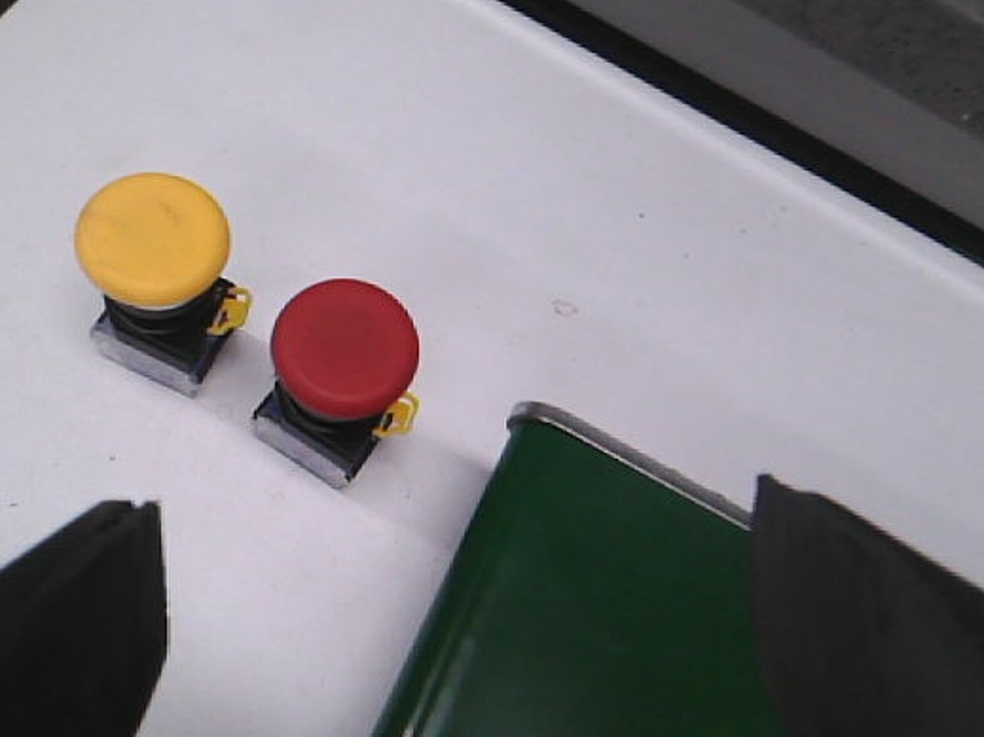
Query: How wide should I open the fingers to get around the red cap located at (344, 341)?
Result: ~3.8 cm
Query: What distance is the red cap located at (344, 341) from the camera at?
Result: ~24.3 cm
